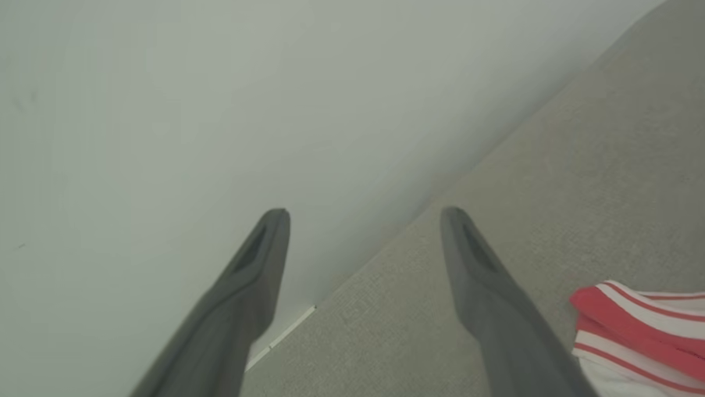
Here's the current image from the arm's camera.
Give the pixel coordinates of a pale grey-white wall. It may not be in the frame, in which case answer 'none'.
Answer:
(x=77, y=79)
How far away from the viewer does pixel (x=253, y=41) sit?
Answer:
Looks like 377 mm.
